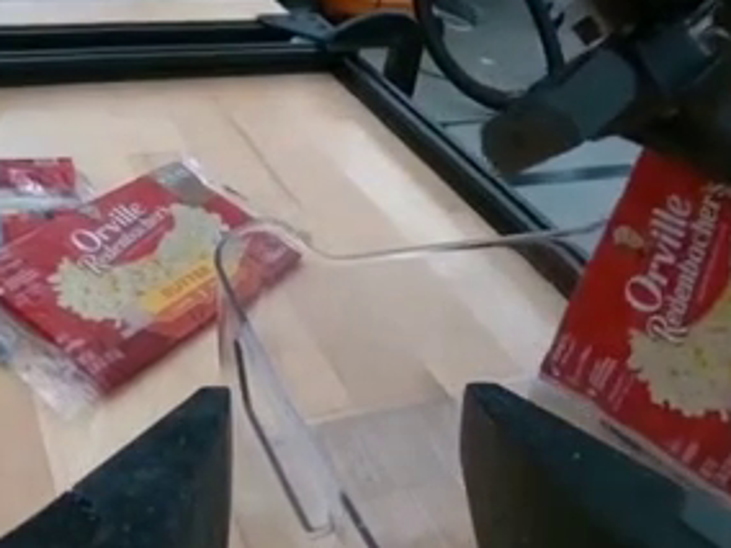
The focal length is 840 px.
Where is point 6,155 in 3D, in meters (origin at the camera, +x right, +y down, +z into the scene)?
(-0.226, -0.075, 0.500)

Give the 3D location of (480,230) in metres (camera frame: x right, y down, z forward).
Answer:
(0.070, -0.028, 0.538)

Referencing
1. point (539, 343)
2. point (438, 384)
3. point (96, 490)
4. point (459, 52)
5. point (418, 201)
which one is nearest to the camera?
point (96, 490)

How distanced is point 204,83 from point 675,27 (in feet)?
1.362

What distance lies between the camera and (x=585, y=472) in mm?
82

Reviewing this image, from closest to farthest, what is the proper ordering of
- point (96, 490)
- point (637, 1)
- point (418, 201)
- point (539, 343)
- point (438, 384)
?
point (96, 490), point (637, 1), point (438, 384), point (539, 343), point (418, 201)

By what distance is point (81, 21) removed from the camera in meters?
0.672

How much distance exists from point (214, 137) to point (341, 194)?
10.3cm

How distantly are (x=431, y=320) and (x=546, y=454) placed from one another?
14.36 inches

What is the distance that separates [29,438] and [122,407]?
0.137ft

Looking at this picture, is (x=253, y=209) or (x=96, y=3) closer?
(x=253, y=209)

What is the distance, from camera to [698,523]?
7.1 centimetres

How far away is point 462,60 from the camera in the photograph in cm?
312.5

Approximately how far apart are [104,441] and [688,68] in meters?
0.260

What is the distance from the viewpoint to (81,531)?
64mm

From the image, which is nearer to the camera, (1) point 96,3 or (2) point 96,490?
(2) point 96,490

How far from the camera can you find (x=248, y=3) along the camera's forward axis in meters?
0.801

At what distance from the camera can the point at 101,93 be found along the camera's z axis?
1.944ft

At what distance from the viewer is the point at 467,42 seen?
328.5cm

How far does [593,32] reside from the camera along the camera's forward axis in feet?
1.045

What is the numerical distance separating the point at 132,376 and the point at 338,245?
0.163m

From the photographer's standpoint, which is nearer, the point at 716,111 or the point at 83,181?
the point at 716,111

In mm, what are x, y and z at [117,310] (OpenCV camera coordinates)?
(-119, 17, 385)
